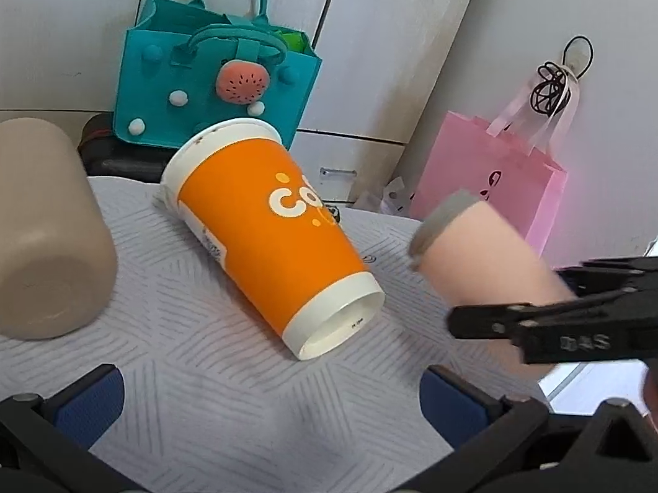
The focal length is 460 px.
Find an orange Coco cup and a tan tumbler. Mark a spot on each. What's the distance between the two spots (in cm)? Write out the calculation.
Orange Coco cup: pixel (231, 181), depth ≈ 25.2 cm
Tan tumbler: pixel (38, 251), depth ≈ 17.2 cm
Difference across the image ≈ 8.3 cm
Depth difference = 25.2 − 17.2 = 8.0 cm
Total distance = √(difference across the image² + depth difference²) = √(8.3² + 8.0²) = 11.5 cm
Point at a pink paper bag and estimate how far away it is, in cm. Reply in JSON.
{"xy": [476, 157], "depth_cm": 79.6}
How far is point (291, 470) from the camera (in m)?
0.196
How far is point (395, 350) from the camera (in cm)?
27.8
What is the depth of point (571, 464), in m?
0.061
